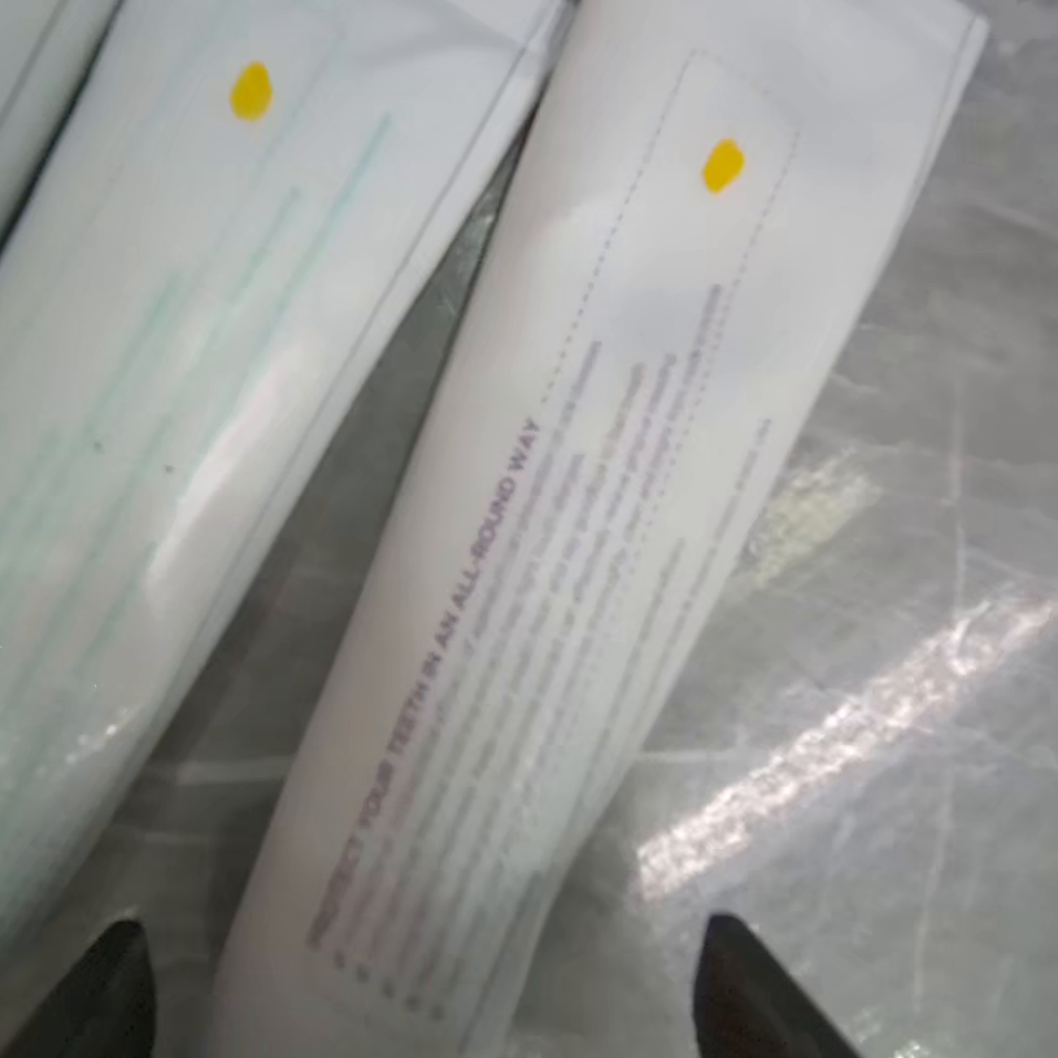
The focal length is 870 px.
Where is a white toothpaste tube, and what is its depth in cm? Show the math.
Location: (763, 66)
Endpoints: (392, 511), (694, 636)
Span in the image = sqrt((694 - 392)^2 + (636 - 511)^2) = 327 px
Physical span ≈ 3.7 cm
Distance = focal length * physical span / span in the image = 870 * 3.7 / 327 = 9.8 cm
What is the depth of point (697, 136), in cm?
10.1
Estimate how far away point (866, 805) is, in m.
0.113
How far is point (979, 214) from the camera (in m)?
0.112
